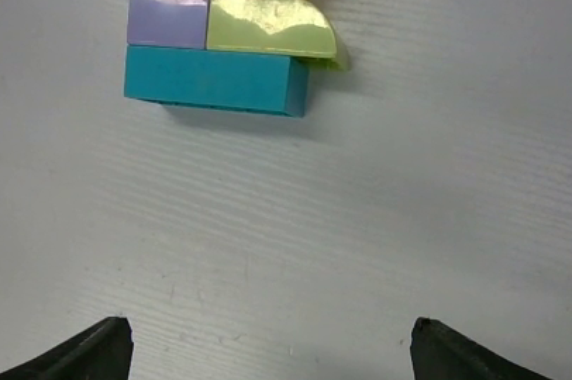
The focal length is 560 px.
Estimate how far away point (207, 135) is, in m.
0.234
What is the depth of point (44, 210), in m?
0.260
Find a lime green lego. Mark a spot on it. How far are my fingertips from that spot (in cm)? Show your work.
Where the fingertips would meet: at (268, 330), depth ≈ 14.9 cm
Lime green lego: at (281, 23), depth ≈ 18.9 cm
Forward = object depth − fingertip depth = 18.9 − 14.9 = 4.0 cm
Right of the fingertips ≈ 0.4 cm
Down from the fingertips ≈ -9.9 cm
Total distance = √(forward² + right² + down²) = √(4.0² + 0.4² + (-9.9)²) = 10.7 cm
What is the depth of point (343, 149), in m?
0.221
